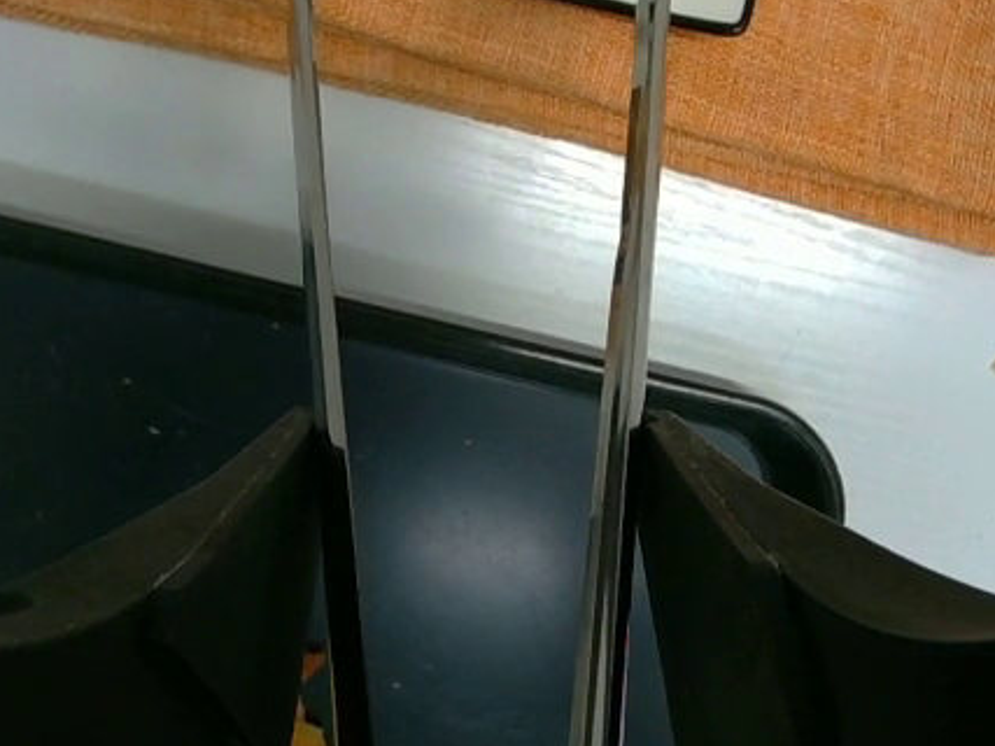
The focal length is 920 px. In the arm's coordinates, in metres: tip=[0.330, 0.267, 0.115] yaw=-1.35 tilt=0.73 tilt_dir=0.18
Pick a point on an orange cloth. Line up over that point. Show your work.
Orange cloth: at (907, 85)
Spot straight below the gripper: (467, 314)
Gap right in the image ≈ 0.128 m
Gap up in the image ≈ 0.067 m
Image right, in the arm's axes = (cos(yaw), sin(yaw)) = (cos(-1.35), sin(-1.35)) = (0.219, -0.976)
Image up, in the arm's axes = (-sin(yaw), cos(yaw)) = (0.976, 0.219)
Move = gap right · image right + gap up · image up = 0.128 · (0.219, -0.976) + 0.067 · (0.976, 0.219) = (0.093, -0.110) m
New position = tip + move = (0.330, 0.267) + (0.093, -0.110) = (0.423, 0.157) m
Distance to move = √(0.093² + (-0.110)²) = 0.144 m
Already lined up (within 0.02 m)? 0.144 ≥ 0.02, so no
